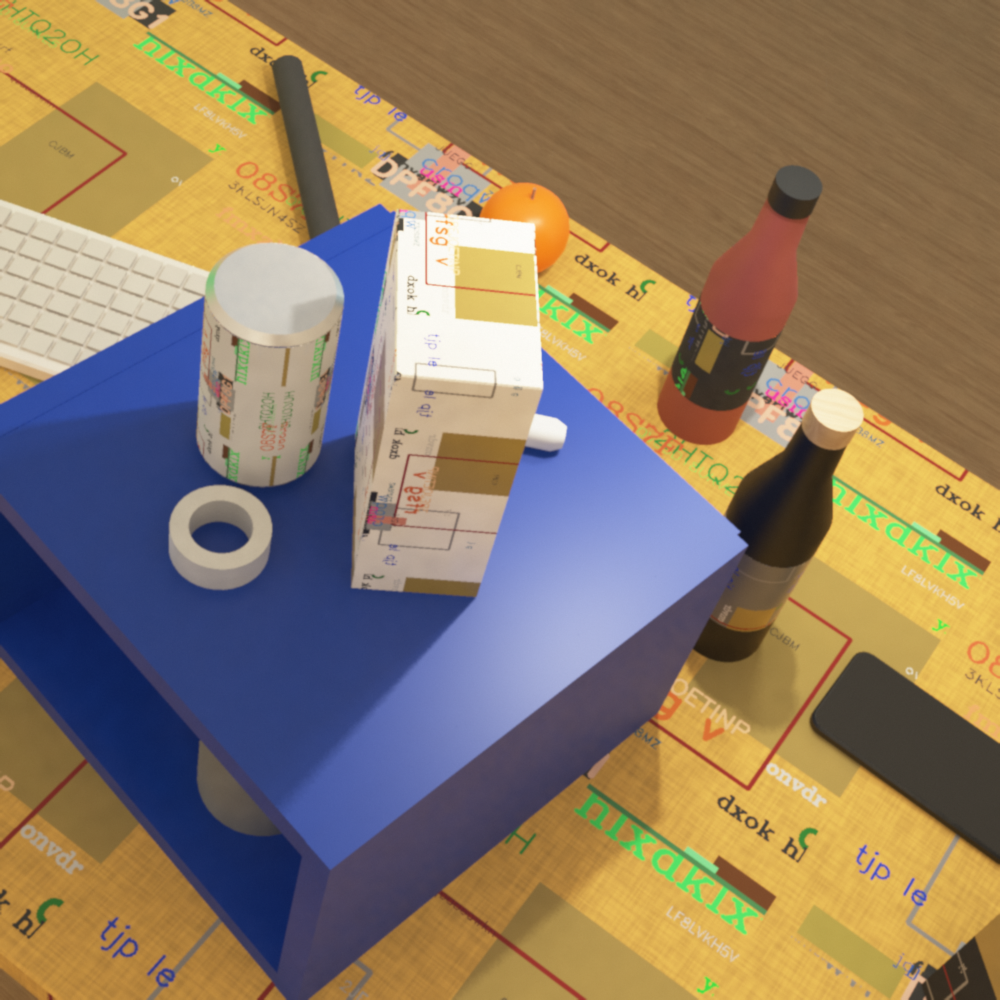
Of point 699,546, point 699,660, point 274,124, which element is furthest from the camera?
point 274,124

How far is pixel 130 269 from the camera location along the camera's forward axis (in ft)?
3.924

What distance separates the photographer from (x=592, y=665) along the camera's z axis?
0.865 m

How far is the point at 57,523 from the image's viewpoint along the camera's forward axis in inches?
33.72

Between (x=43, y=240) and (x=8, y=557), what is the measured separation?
0.314 m

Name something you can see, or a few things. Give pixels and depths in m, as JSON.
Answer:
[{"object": "box", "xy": [445, 402], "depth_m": 0.744}]

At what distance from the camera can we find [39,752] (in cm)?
99.2

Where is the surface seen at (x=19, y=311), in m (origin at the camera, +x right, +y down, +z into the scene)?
(-0.326, -0.128, 1.153)

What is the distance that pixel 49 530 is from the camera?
2.800 ft

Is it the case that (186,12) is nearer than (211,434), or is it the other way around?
(211,434)

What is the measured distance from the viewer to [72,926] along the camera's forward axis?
3.073ft

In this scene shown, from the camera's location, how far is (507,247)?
2.568 feet

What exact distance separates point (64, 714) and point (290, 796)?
0.817 ft

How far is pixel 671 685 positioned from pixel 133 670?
12.85 inches

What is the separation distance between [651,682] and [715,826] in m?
0.111

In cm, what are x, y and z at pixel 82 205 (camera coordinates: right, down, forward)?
(-30.4, -21.5, 124.1)

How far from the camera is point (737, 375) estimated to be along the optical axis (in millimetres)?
1153

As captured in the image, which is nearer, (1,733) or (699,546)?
(699,546)
